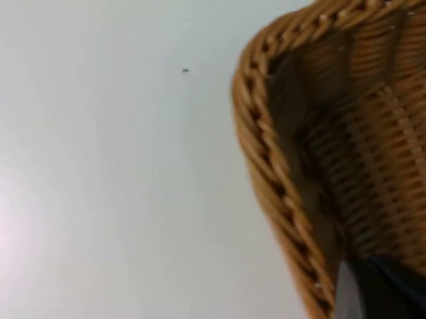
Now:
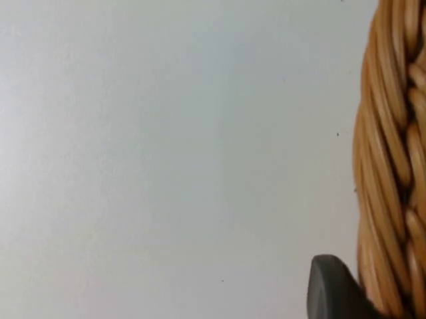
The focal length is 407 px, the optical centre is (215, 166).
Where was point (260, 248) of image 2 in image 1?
[179, 250]
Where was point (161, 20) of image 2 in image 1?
[78, 112]
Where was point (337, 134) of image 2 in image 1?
[212, 159]
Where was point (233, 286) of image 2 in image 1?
[166, 281]
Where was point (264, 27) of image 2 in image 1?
[146, 101]
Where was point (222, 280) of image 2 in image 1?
[158, 280]
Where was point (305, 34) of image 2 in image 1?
[174, 99]
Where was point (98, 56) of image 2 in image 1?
[42, 146]
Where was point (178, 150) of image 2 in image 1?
[108, 196]
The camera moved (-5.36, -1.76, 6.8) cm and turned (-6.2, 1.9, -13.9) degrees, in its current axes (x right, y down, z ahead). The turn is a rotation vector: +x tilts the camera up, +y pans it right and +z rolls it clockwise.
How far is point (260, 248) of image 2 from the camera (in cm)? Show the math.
Same point in image 1: (179, 250)
Lens distortion: small
With the camera's turn undone = (179, 250) rotated by (6.2, -1.9, 13.9) degrees = (152, 193)
Parallax in x = 152 − 260 = -108 px
Pixels from centre = 152 − 215 = -63 px
Depth = (focal length × move right − pixels from centre × move ahead) ÷ parallax = (407 × (-5.36) − (-63) × 6.8) ÷ (-108) = (-2181.52 − (-428.4)) ÷ (-108) = -1753.12 ÷ (-108) = 16.2 cm
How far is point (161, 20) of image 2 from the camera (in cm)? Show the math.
Same point in image 1: (78, 112)
Lens distortion: small
With the camera's turn undone = (78, 112) rotated by (6.2, -1.9, 13.9) degrees = (82, 31)
Parallax in x = 82 − 161 = -79 px
Pixels from centre = 82 − 215 = -133 px
Depth = (focal length × move right − pixels from centre × move ahead) ÷ parallax = (407 × (-5.36) − (-133) × 6.8) ÷ (-79) = (-2181.52 − (-904.4)) ÷ (-79) = -1277.12 ÷ (-79) = 16.2 cm
